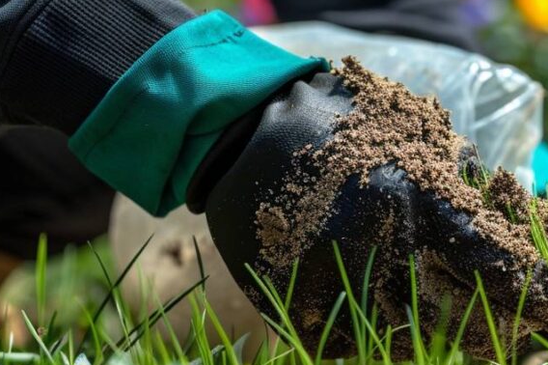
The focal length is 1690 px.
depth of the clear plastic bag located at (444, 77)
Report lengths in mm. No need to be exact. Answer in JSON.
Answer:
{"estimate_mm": 764}
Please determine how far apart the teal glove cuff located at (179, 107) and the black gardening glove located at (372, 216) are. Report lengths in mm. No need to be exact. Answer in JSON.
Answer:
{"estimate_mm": 81}
